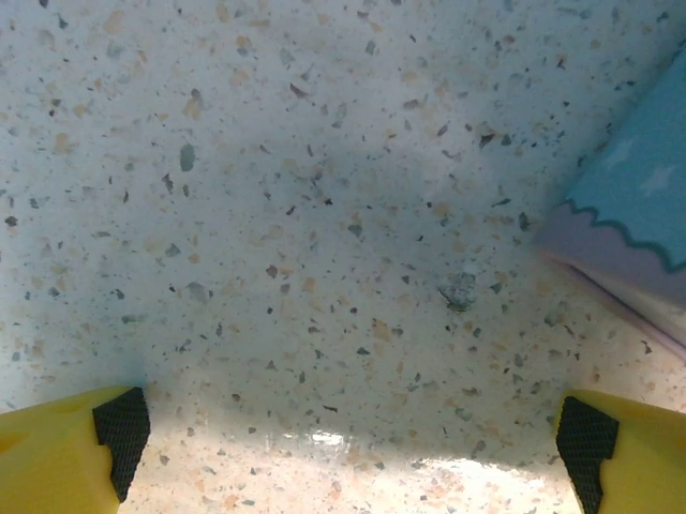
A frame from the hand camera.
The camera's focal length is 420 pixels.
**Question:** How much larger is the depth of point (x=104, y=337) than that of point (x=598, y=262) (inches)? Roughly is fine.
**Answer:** approx. 1 in

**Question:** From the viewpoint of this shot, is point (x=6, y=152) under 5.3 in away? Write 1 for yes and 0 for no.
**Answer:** 1

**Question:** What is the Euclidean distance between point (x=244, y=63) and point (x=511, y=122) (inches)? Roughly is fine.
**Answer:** approx. 2 in

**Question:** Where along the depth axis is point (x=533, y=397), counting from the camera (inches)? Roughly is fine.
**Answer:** approx. 4 in

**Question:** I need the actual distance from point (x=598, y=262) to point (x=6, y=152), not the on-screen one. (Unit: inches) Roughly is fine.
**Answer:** approx. 5 in

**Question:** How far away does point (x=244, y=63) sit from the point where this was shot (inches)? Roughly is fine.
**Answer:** approx. 3 in

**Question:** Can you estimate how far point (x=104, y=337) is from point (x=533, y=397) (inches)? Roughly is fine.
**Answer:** approx. 4 in

